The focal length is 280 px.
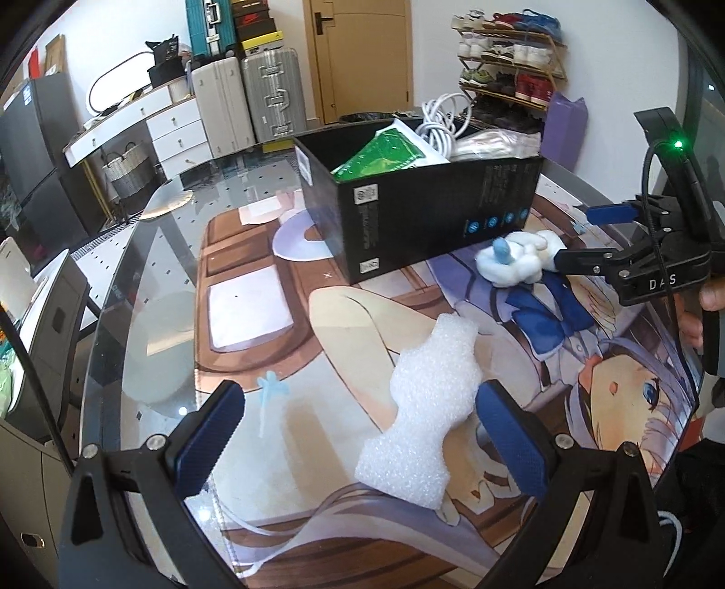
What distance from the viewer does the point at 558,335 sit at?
149 mm

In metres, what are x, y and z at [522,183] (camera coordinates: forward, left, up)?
(0.180, -0.128, 0.093)

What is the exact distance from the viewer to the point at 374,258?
0.18 meters

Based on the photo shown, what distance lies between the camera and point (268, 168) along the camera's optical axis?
0.37 m

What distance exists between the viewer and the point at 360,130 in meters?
0.22

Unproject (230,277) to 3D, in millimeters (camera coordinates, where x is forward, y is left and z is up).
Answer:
(199, 102, 18)

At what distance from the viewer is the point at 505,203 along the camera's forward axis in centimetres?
18.8

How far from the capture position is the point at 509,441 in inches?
2.96

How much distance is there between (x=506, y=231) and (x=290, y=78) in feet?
5.74

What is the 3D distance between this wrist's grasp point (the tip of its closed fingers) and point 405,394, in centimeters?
2.4

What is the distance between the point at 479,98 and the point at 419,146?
186.7 cm

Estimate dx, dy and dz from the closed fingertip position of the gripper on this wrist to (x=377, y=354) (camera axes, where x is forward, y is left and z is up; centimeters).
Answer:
(2.1, -0.9, 0.5)

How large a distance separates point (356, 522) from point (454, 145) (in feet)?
0.79

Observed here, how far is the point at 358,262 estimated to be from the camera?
0.567ft

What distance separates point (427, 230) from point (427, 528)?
0.17 metres

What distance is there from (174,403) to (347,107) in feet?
8.30

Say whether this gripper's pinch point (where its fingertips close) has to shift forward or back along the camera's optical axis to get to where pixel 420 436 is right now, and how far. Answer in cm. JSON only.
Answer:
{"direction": "back", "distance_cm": 2.4}

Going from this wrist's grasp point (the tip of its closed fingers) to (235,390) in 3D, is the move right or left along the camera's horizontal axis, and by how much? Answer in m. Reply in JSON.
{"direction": "left", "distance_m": 0.049}

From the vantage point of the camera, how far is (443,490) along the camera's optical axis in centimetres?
9.2

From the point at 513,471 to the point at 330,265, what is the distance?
17.1cm

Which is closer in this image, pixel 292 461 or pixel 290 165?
pixel 292 461

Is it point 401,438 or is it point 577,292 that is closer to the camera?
point 401,438

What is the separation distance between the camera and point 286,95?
4.360 ft

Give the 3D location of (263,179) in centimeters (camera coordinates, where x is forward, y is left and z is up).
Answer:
(34.1, 13.4, 16.7)

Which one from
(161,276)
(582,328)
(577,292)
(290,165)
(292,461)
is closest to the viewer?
(292,461)

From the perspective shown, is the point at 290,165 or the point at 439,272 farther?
the point at 290,165

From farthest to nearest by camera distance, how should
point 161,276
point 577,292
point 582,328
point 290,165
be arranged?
point 290,165
point 161,276
point 577,292
point 582,328
